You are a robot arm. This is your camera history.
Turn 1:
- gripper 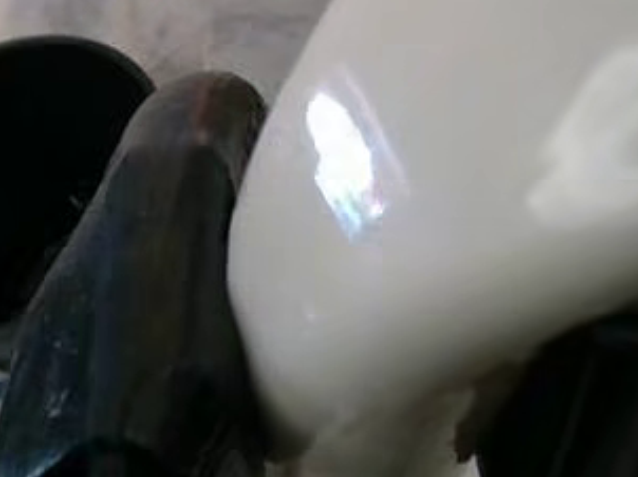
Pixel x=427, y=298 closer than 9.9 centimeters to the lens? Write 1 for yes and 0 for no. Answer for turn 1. 1
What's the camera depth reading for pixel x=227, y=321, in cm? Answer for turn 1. 6.5 centimeters.
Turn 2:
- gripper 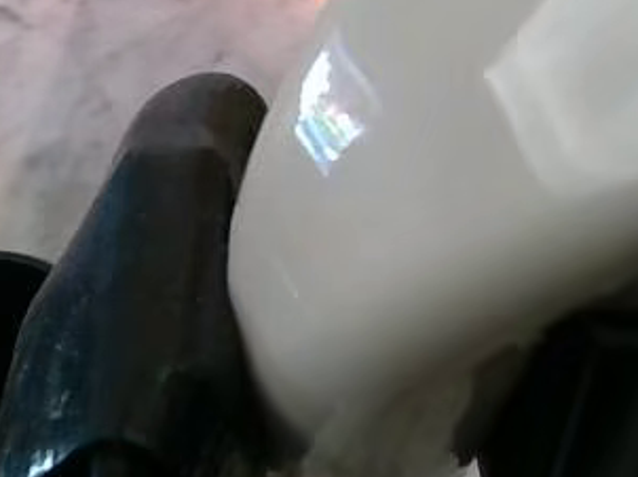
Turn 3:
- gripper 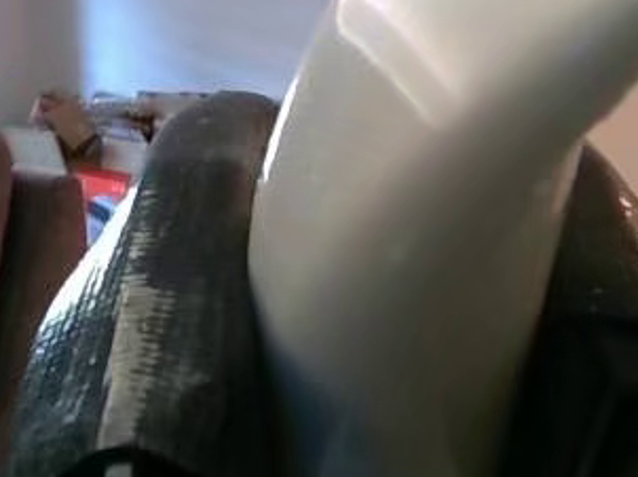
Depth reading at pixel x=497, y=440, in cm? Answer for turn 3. 6.9 centimeters.
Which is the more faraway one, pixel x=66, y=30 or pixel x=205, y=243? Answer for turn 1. Pixel x=66, y=30.
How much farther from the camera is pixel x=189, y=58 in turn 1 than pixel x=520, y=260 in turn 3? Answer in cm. 99.3 centimeters.
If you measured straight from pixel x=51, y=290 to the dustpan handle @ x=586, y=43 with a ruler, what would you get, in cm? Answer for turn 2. 4.1 centimeters.
